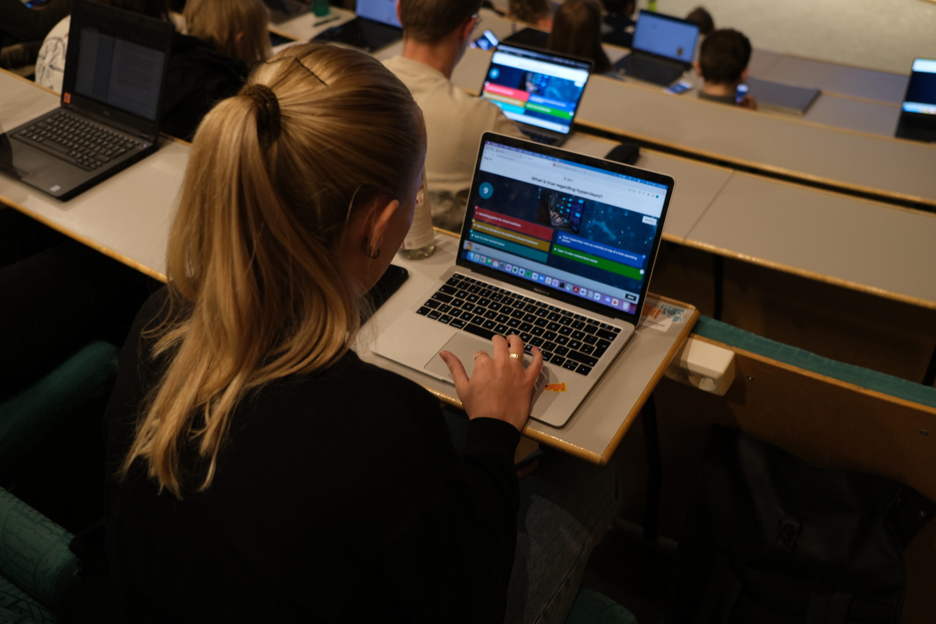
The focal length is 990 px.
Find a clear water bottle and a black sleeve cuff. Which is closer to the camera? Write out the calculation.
Clear water bottle: at (420, 229), depth ≈ 151.4 cm
Black sleeve cuff: at (492, 435), depth ≈ 118.1 cm
Compare the depths: 118.1 < 151.4
Closer to the camera: black sleeve cuff
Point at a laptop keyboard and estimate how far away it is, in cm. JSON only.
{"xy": [521, 320], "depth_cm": 138.6}
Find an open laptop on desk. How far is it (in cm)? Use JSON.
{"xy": [542, 268], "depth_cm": 142.9}
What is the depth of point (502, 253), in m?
1.457
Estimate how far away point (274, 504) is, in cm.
95.5
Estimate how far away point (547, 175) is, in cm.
140.2
